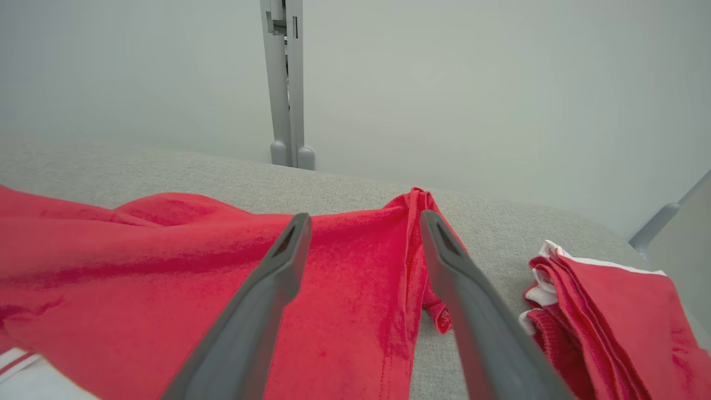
The depth gap between the surface at (100, 165) and the farther surface at (579, 203) is 35 centimetres.
The depth gap between the surface at (148, 294) and the farther surface at (492, 154) is 44 centimetres.
The depth gap between the surface at (572, 253) and the farther surface at (543, 195) is 37 centimetres.
The range from the camera to the surface at (278, 382) is 16 centimetres.
A string stretched from the surface at (148, 294) to the surface at (492, 154) would measure 64 centimetres.
The direct distance between the surface at (543, 195) and the surface at (100, 165) works out to 84 centimetres.
